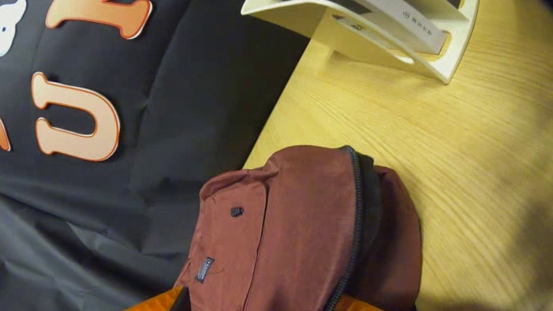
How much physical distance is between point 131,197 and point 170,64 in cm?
54.7

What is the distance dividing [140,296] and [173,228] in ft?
0.981

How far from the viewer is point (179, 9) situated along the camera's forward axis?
1.588 ft

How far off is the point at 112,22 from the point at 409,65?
2.068ft

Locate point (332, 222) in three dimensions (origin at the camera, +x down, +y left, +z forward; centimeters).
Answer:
(4.2, -3.3, 13.7)

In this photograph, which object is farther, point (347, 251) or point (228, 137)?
point (228, 137)

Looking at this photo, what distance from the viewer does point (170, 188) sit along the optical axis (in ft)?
2.575

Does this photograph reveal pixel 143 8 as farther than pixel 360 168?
Yes

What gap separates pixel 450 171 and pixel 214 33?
597 mm

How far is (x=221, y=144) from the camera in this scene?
0.737 m

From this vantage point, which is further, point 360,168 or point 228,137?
point 228,137

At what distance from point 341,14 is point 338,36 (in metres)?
0.105

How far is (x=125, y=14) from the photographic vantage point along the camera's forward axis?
44.3 centimetres

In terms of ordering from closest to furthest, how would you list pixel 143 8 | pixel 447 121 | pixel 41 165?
1. pixel 447 121
2. pixel 143 8
3. pixel 41 165

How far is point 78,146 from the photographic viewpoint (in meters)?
0.611

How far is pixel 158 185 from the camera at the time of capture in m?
0.768

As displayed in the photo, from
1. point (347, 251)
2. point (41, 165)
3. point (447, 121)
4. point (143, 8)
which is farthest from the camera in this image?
point (41, 165)

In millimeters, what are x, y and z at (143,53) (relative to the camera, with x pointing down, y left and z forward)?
(-304, 313, 522)

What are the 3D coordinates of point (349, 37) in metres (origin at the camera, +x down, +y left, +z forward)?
(-0.143, -0.080, 0.235)

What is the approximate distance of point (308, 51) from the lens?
631 millimetres

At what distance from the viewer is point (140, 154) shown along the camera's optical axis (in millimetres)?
691

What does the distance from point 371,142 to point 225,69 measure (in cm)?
47.8

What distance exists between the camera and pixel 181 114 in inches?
25.45
